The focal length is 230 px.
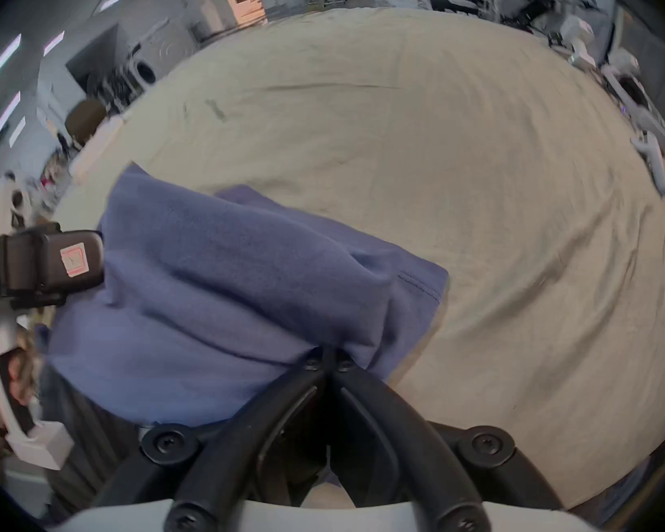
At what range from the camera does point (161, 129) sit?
0.830 ft

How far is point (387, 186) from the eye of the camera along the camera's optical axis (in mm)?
134

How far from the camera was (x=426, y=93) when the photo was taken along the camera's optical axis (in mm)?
163

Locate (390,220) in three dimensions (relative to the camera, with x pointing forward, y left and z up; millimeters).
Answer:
(127, -33, 25)

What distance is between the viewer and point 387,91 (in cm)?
17.1

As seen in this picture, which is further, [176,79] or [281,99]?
[176,79]

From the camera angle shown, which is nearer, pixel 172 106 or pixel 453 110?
pixel 453 110

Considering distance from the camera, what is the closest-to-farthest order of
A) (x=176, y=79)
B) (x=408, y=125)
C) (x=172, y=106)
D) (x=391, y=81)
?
(x=408, y=125), (x=391, y=81), (x=172, y=106), (x=176, y=79)

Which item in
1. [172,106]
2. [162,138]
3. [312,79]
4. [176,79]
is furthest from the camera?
[176,79]

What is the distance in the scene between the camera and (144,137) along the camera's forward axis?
0.877 ft

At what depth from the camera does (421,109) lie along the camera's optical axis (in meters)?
0.155

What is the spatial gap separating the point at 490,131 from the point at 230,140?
234mm

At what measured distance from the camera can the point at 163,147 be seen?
0.224m

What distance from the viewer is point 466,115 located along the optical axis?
14.6 cm

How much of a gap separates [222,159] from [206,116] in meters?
0.119

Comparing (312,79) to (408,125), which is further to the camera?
(312,79)

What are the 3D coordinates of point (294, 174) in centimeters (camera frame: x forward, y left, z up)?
(15.2, 2.7, 6.4)

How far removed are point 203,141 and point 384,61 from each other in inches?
9.16

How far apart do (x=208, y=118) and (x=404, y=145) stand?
0.781 ft

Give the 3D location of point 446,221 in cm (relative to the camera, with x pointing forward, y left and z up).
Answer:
(12.0, -6.6, 2.5)

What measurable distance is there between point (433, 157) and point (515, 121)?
113mm

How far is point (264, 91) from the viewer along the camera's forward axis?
212 millimetres

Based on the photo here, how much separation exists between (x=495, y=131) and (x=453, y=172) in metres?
0.073
